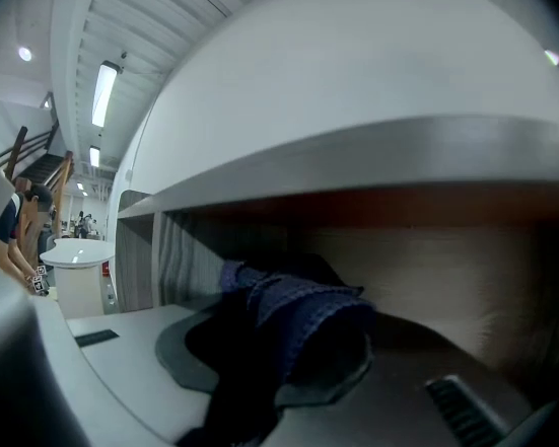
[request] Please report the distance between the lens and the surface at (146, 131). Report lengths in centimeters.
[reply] 82.9 cm
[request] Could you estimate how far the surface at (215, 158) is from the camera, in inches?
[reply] 10.9 in
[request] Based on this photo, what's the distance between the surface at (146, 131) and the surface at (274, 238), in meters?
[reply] 1.425 m
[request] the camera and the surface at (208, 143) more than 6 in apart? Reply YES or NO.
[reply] YES
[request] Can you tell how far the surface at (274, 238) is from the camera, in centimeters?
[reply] 15.2 cm
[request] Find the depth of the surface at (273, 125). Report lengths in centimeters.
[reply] 21.0 cm
